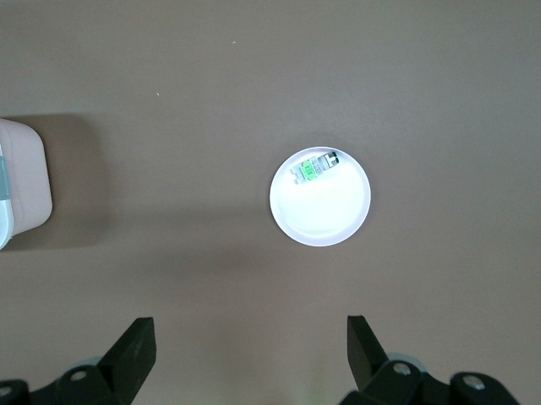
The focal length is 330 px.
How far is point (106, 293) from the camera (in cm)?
65.5
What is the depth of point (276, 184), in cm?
60.6
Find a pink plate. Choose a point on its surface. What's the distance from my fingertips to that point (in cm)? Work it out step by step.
Where the fingertips would meet: pixel (250, 322), depth ≈ 16.4 cm
Pink plate: pixel (325, 214), depth ≈ 61.7 cm
Forward = object depth − fingertip depth = 61.7 − 16.4 = 45.3 cm
Right of the fingertips ≈ 11.1 cm
Down from the fingertips ≈ -3.9 cm
Distance = √(forward² + right² + down²) = √(45.3² + 11.1² + (-3.9)²) = 46.8 cm
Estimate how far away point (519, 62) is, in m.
0.57
